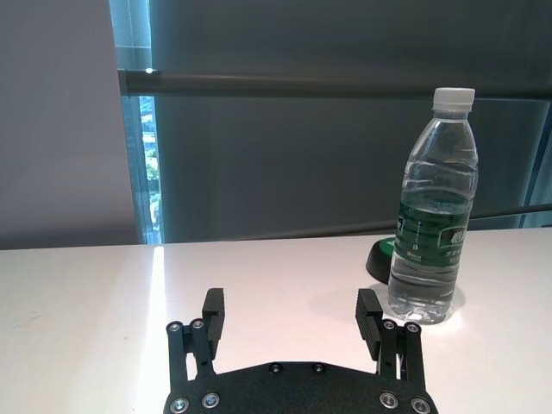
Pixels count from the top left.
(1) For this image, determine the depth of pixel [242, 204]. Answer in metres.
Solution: Estimated at 1.01m.
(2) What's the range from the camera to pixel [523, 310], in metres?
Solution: That's 0.37m.
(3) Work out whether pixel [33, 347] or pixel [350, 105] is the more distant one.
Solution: Pixel [350, 105], I'd say.
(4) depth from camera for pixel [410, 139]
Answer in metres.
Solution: Maybe 1.07m.
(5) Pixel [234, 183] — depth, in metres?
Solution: Depth: 0.98m.
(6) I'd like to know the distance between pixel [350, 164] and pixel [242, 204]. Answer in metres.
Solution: Approximately 0.36m.
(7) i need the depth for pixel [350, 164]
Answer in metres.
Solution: That's 1.05m.
